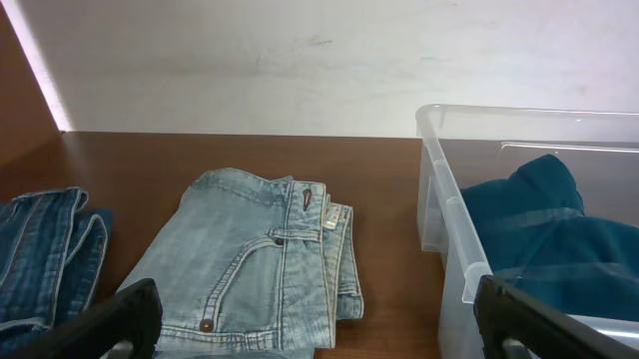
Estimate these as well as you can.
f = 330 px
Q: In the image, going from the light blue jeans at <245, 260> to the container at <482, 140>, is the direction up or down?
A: Up
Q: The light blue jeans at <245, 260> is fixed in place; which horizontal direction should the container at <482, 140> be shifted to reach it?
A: Left
